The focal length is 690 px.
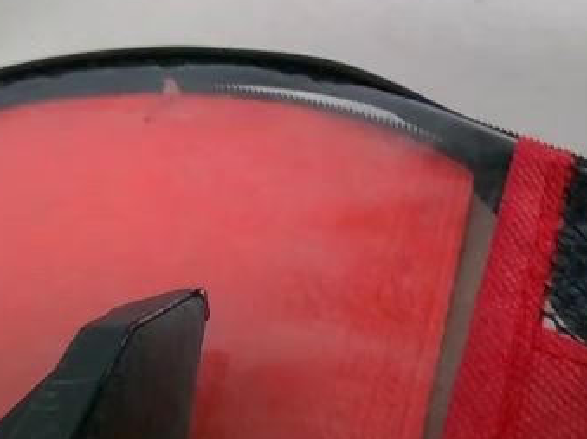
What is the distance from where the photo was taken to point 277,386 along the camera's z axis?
0.11 m

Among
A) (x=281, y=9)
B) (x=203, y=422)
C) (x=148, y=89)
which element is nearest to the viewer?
(x=203, y=422)

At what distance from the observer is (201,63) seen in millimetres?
164

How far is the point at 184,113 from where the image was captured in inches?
6.22

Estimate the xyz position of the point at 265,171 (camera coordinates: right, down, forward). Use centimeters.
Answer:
(-0.5, -1.0, 14.3)

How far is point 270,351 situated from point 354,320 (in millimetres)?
15

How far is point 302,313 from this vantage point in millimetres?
118

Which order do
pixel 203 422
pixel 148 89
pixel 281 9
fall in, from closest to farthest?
pixel 203 422 < pixel 148 89 < pixel 281 9

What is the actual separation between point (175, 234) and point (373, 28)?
11.7cm

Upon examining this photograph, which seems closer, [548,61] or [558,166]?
[558,166]

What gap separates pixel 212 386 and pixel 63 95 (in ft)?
0.29

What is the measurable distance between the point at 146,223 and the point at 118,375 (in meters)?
0.06

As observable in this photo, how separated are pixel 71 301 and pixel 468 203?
0.242ft

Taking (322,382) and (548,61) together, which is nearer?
(322,382)

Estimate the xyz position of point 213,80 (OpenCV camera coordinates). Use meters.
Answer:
(-0.018, -0.032, 0.162)

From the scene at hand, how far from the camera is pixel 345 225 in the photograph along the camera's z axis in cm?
13.0

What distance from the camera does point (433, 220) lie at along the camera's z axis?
0.13 metres

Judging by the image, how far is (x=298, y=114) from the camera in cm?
15.2

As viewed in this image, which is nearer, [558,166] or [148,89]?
[558,166]

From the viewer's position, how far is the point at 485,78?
19.5 cm

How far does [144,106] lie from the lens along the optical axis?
6.31 inches

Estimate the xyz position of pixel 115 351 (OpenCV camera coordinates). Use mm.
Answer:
(-19, 14, 76)
